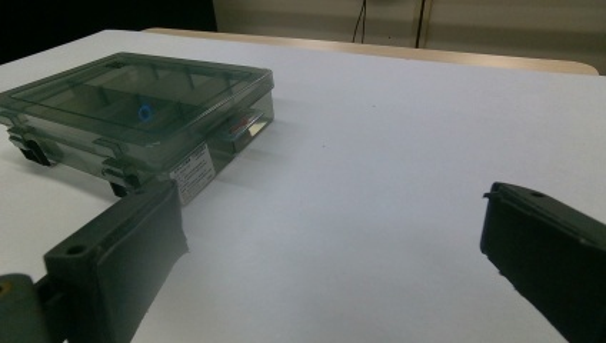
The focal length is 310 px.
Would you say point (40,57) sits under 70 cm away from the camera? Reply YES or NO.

YES

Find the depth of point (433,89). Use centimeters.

31.1

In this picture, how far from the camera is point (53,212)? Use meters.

0.214

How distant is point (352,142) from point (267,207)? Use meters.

0.093

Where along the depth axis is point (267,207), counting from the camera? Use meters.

0.202

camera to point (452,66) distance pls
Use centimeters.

35.3

